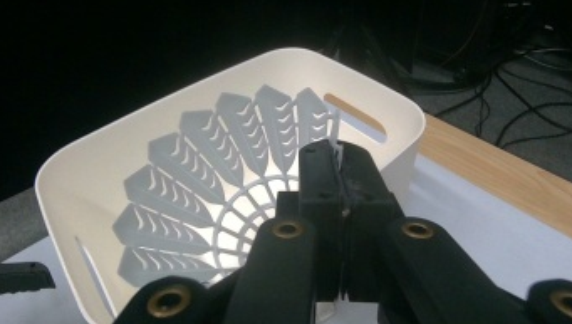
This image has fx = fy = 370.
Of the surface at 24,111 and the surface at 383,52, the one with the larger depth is the surface at 383,52.
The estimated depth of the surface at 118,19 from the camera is 1095 mm.
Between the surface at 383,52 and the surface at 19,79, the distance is 1272 mm.
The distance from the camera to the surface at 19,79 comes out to 1021 mm.
